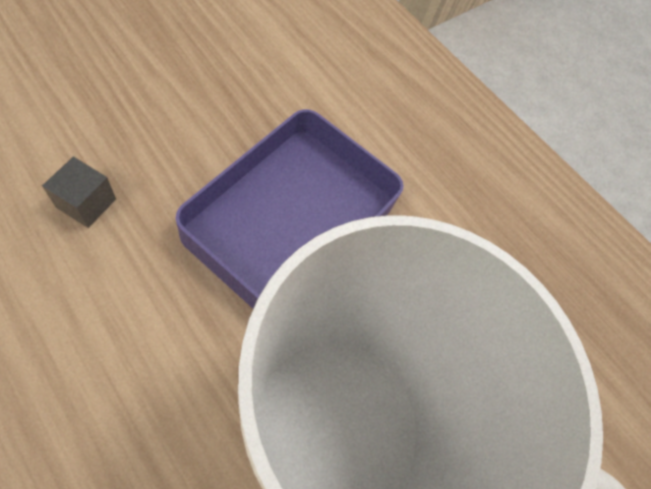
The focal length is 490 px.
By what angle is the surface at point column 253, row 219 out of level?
Approximately 0°
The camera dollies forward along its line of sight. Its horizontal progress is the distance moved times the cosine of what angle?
Approximately 62°
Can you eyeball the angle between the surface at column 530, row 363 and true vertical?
Approximately 2°
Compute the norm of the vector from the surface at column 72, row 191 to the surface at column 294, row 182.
Approximately 4.8 inches
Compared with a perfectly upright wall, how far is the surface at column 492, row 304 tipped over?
Approximately 2°
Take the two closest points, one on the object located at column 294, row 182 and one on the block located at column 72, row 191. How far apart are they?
Approximately 1.6 inches
